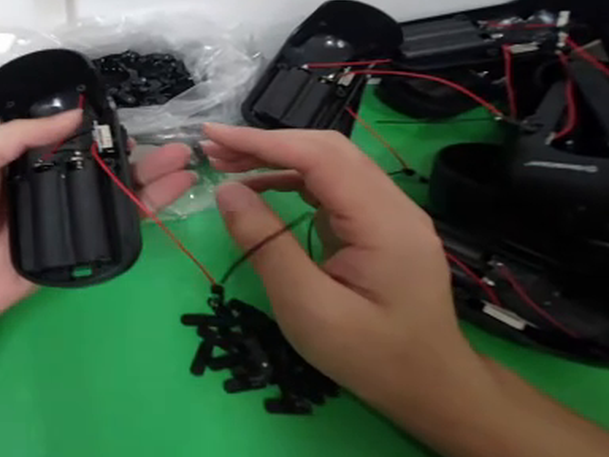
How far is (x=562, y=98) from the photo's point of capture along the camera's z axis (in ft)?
1.162

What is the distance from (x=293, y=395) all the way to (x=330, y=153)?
0.161 metres

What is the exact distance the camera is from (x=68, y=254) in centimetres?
19.3

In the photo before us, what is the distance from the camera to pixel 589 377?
34.6 cm

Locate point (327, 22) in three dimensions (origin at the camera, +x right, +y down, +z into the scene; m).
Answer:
(0.027, -0.174, 0.340)

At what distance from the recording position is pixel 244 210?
0.216m

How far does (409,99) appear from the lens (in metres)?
0.391

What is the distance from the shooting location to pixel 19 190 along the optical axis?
0.666ft

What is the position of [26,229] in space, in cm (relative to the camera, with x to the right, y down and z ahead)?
(-10.7, 0.8, 19.7)

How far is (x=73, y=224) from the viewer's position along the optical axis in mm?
198

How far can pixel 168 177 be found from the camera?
8.81 inches

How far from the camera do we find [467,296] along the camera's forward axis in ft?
1.079

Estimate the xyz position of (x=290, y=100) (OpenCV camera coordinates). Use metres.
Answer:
(-0.001, -0.099, 0.324)
